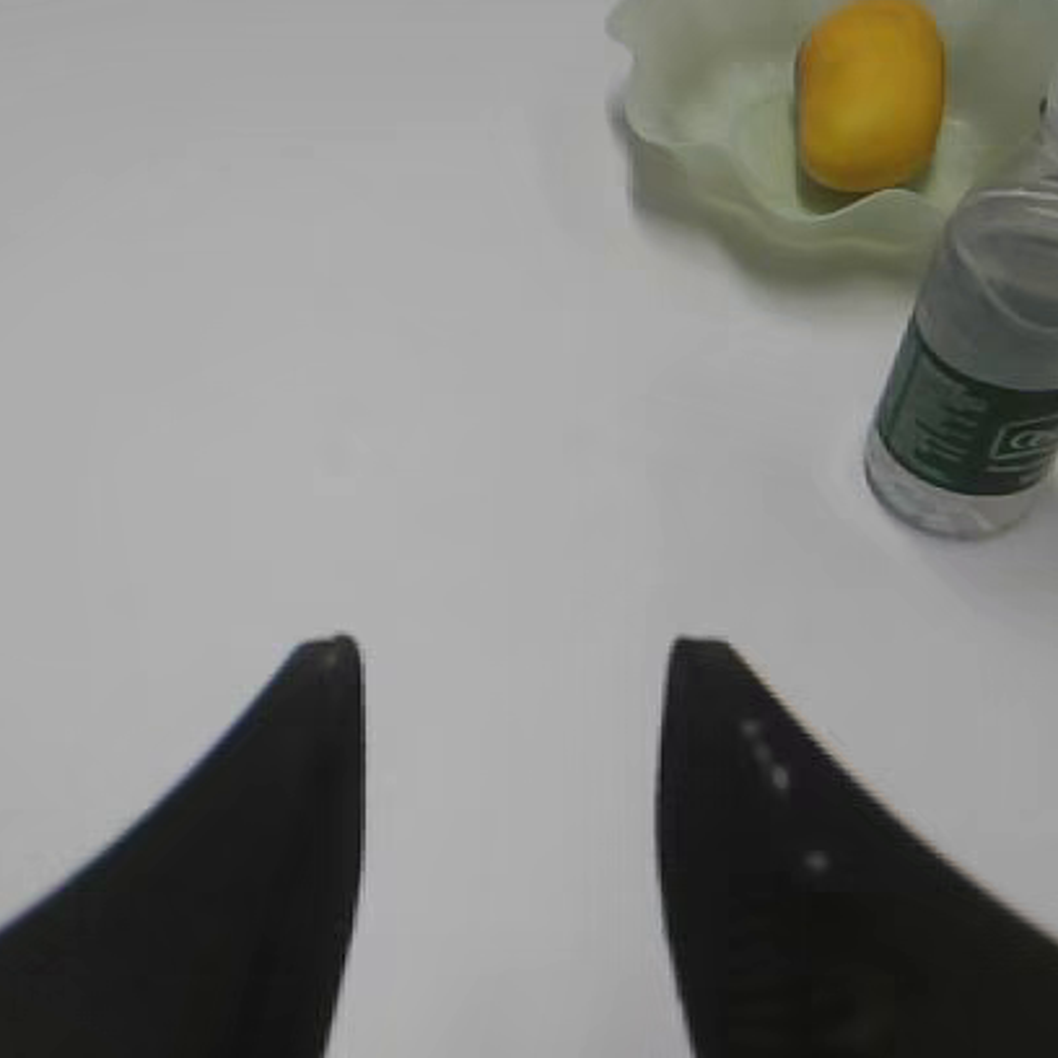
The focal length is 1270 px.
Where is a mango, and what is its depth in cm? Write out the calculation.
Position in the image: (875, 60)
Opposite edges: (797, 92), (945, 92)
Apparent size = 945 - 797 = 148 px
True size ≈ 6.0 cm
Distance = focal length × true size / apparent size = 1270 × 6.0 / 148 = 51.5 cm
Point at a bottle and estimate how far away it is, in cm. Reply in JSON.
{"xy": [1041, 273], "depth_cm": 35.2}
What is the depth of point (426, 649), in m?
0.397
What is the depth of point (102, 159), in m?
0.559
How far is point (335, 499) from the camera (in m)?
0.435
